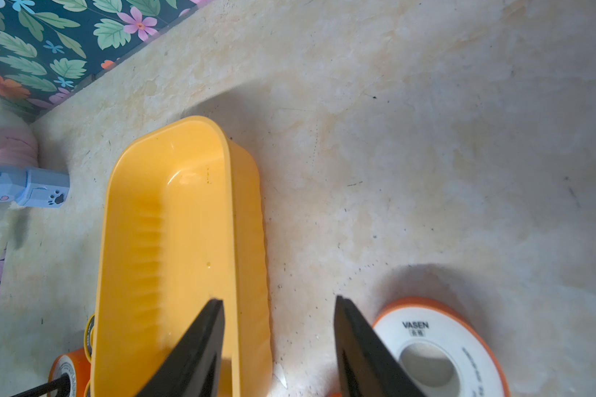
In the photo, does the spool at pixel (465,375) lie right or left of the yellow storage box at pixel (184,240)? right
What is the depth of the yellow storage box at pixel (184,240) relative to the spool, as seen from the camera: farther or closer? farther
Which direction in the image, down or up, should the spool be moved toward the yellow storage box at pixel (184,240)? up
